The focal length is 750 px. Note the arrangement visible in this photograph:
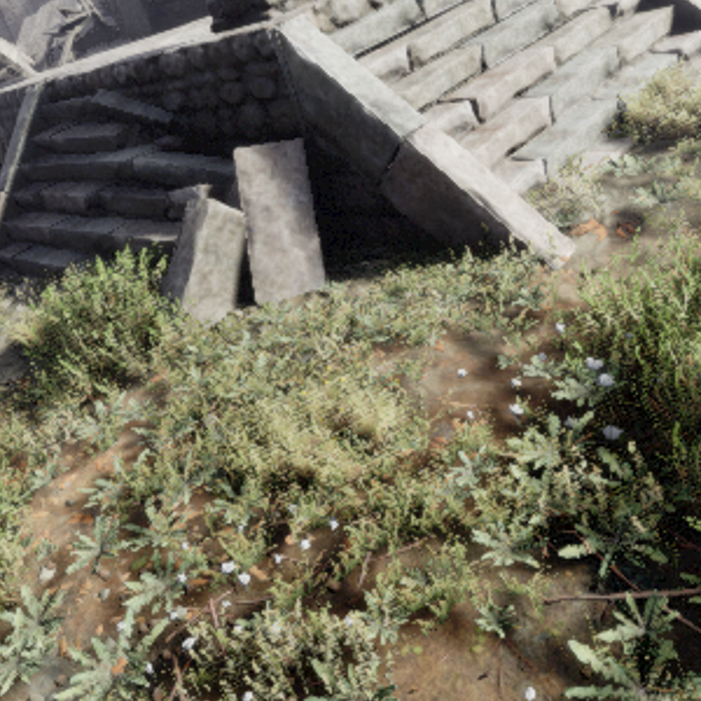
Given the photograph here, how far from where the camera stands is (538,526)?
2.92 meters

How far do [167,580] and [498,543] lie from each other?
1292mm

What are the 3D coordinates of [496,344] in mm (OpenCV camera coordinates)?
(721, -52, 4007)

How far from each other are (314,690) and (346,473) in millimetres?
900

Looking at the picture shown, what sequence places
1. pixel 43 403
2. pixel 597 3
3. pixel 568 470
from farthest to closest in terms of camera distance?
pixel 597 3 → pixel 43 403 → pixel 568 470

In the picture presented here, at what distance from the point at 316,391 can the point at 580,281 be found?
1608 millimetres

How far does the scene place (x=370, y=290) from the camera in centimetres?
473

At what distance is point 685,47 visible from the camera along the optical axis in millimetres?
6473

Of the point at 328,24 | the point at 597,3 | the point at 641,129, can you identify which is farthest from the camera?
the point at 597,3

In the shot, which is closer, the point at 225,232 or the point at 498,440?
the point at 498,440

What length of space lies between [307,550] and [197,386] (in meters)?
1.40

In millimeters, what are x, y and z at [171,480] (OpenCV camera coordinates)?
(-840, 586, 3450)

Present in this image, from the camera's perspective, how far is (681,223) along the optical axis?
15.2ft

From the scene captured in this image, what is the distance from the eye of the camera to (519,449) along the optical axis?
3.10 meters

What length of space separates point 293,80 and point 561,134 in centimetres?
196

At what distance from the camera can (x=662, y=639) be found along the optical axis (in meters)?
2.36

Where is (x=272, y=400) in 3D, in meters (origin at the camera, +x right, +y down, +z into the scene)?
(-0.40, 0.23, 3.72)

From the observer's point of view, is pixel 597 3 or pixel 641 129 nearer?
pixel 641 129

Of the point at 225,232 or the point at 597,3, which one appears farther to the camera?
the point at 597,3

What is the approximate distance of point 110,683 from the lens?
2674 mm

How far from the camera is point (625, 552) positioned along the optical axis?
8.70ft

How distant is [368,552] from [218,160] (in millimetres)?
3731

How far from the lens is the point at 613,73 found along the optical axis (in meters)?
6.14
